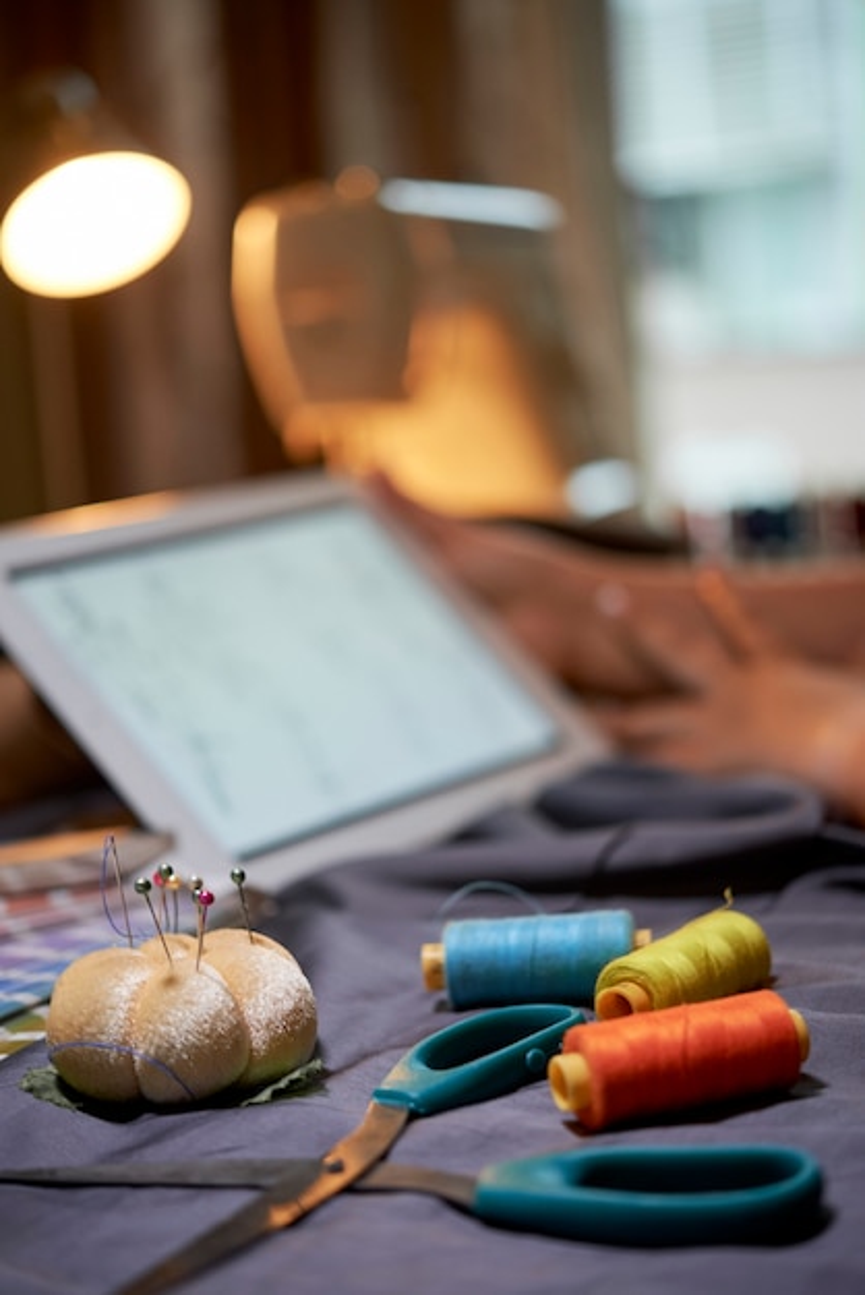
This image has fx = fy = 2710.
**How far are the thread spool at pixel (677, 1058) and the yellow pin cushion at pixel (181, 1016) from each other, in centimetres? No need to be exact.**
approx. 12 cm

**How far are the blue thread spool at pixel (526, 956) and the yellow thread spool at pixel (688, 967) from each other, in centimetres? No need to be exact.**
approx. 6 cm

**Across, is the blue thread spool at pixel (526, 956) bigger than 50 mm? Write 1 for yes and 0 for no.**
0

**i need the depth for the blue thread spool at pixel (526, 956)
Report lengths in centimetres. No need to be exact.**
approx. 74 cm

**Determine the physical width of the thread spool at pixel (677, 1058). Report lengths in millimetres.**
approx. 23 mm

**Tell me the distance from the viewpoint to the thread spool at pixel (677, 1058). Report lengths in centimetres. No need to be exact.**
approx. 63 cm

